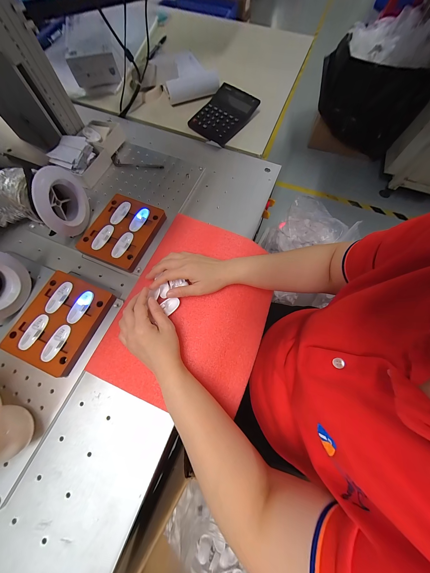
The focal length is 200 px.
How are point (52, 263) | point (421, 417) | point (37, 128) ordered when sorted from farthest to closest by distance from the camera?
point (37, 128)
point (52, 263)
point (421, 417)

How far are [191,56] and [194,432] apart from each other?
3.105 feet

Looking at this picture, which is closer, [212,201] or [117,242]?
[117,242]

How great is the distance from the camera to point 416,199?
136.0cm

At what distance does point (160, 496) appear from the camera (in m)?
0.395

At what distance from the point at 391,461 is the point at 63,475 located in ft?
1.322

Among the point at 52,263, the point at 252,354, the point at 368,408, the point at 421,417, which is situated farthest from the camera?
the point at 52,263

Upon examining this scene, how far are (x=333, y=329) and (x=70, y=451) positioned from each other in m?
0.416

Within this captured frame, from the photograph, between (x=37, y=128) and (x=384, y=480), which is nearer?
(x=384, y=480)

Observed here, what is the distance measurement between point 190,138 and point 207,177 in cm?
15.2

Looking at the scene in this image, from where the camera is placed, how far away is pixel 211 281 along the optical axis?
0.336 metres

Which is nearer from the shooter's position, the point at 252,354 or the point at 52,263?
the point at 252,354

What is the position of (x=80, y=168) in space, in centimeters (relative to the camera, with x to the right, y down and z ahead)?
(-29.6, -25.9, 43.0)

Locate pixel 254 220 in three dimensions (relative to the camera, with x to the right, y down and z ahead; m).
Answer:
(0.100, -0.167, 0.498)

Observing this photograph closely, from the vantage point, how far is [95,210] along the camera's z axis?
17.32 inches

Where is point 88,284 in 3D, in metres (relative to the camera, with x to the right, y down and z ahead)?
(-0.228, -0.004, 0.354)

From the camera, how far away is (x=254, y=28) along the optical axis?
2.226ft

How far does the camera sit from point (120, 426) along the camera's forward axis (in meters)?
0.302

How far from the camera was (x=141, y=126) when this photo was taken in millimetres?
549

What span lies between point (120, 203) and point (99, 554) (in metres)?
0.551

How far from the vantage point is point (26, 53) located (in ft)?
1.135

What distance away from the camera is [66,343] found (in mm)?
321

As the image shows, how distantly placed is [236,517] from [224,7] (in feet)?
8.361
